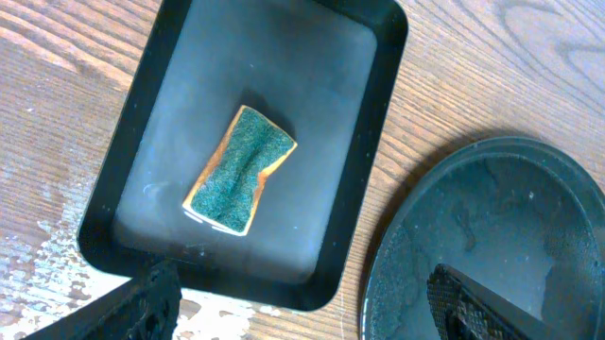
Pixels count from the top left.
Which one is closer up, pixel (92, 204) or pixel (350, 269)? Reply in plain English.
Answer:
The nearer one is pixel (92, 204).
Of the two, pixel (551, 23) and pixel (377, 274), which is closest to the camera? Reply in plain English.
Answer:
Pixel (377, 274) is in front.
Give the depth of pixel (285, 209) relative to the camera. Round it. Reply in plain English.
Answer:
It's about 27 cm away.
